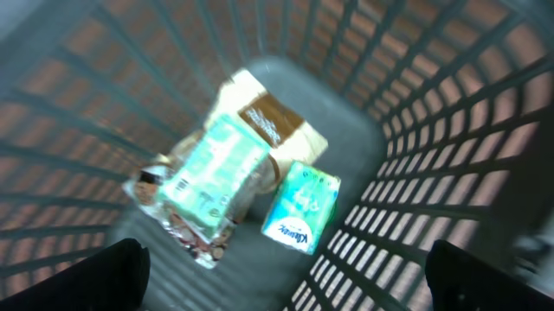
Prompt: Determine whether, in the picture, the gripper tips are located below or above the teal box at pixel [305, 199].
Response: below

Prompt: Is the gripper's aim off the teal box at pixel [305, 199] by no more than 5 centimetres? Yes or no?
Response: no

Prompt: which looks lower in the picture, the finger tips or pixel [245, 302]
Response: pixel [245, 302]

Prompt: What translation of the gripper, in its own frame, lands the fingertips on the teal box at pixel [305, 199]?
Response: right: 2.5 centimetres, down: 7.8 centimetres and forward: 14.4 centimetres

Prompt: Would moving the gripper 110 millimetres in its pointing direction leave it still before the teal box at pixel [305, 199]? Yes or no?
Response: yes

